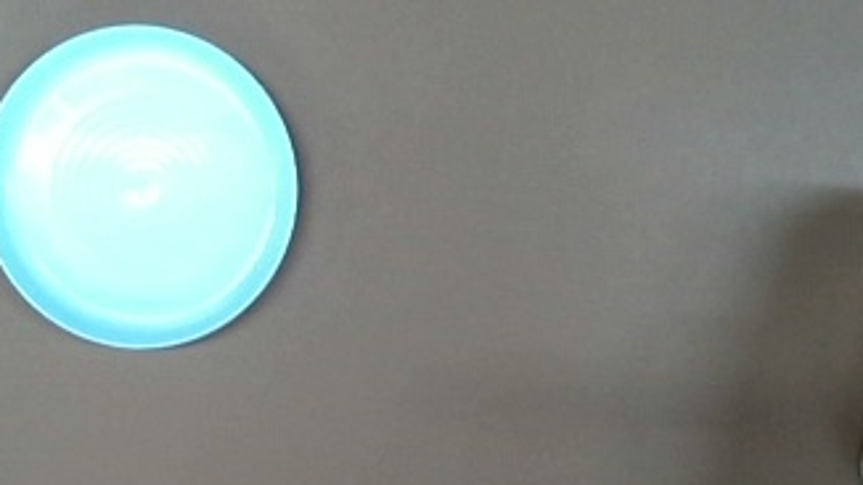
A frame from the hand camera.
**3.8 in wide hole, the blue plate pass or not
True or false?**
False.

